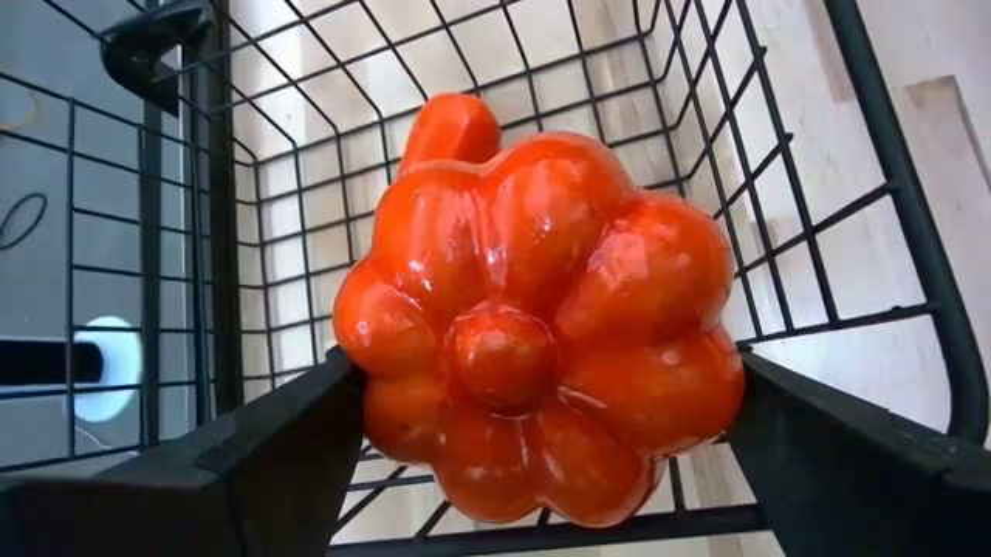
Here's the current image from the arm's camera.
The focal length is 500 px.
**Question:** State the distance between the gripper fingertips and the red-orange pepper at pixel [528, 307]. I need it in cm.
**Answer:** 2.8 centimetres.

